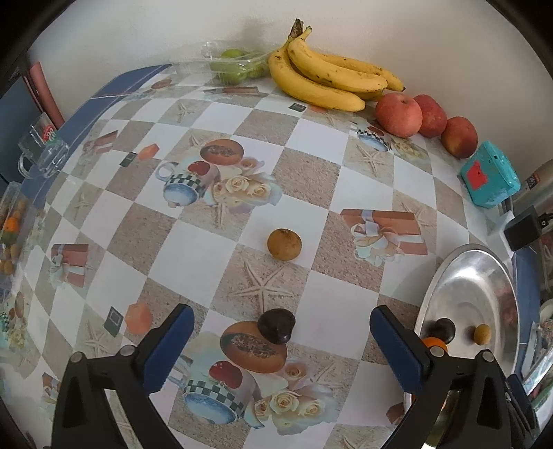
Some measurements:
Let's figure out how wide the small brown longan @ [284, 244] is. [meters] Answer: I'd say 0.027 meters.
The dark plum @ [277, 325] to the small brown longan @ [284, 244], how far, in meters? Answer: Straight line: 0.061 meters.
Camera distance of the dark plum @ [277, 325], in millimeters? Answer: The depth is 142 millimeters.
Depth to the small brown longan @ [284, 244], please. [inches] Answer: About 6.3 inches.
